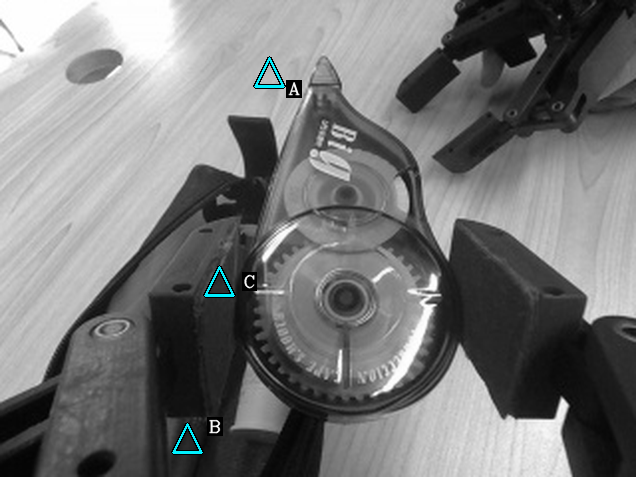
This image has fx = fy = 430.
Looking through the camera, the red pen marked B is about 7.4 inches away.
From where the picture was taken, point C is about 3.2 inches away.
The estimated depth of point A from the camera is 13.5 inches.
